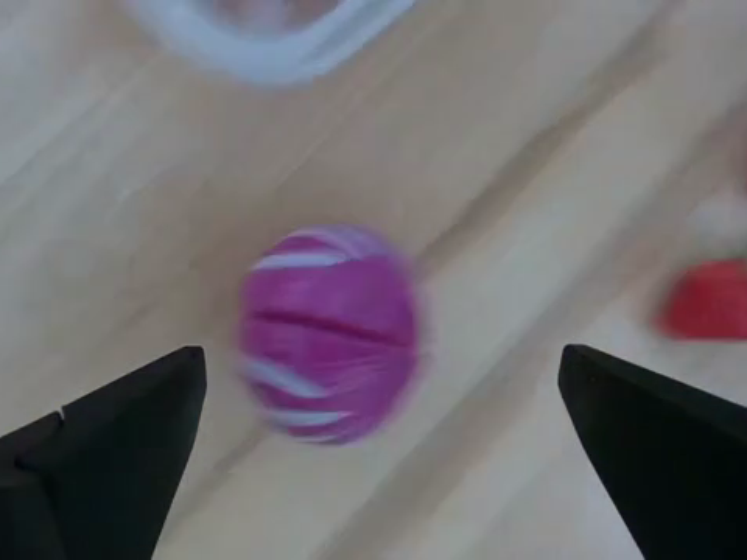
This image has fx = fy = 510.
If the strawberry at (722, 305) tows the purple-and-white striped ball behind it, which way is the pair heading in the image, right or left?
Right.
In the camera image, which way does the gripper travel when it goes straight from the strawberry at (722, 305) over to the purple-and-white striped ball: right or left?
Left.
